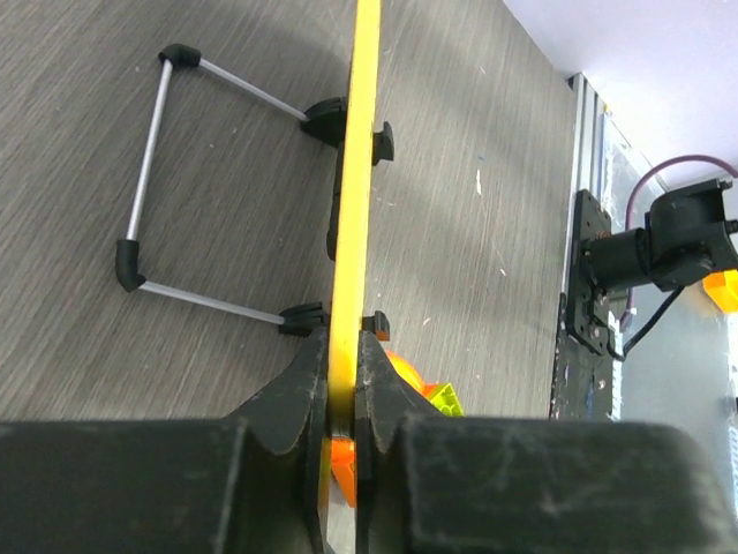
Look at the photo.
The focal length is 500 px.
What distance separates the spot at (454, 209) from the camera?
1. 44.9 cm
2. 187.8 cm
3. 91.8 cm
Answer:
1
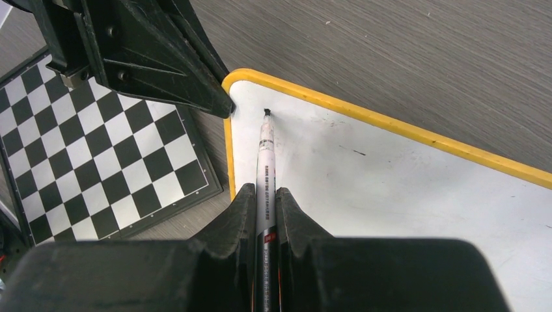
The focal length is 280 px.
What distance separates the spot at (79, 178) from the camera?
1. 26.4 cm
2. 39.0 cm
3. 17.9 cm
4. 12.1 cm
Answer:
2
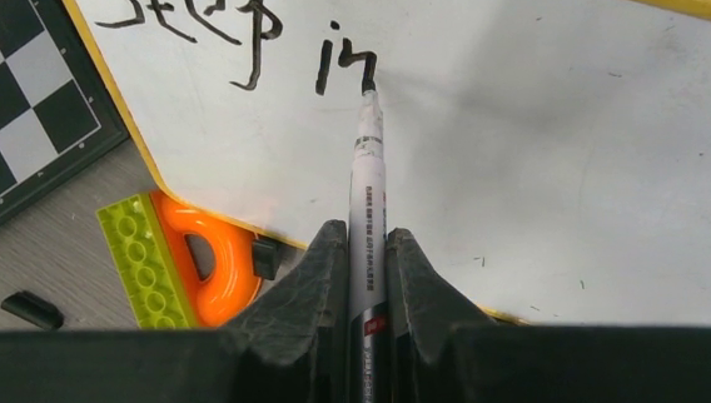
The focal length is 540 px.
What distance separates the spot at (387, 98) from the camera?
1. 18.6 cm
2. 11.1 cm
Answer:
1
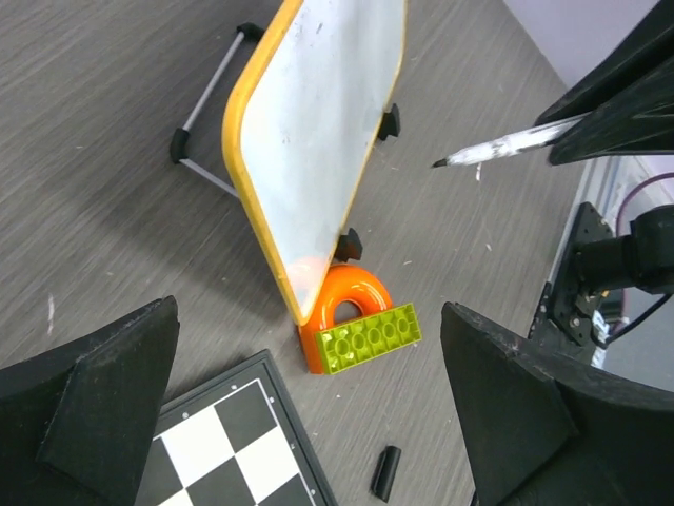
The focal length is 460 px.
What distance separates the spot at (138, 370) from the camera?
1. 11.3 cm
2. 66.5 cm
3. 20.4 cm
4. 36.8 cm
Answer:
1
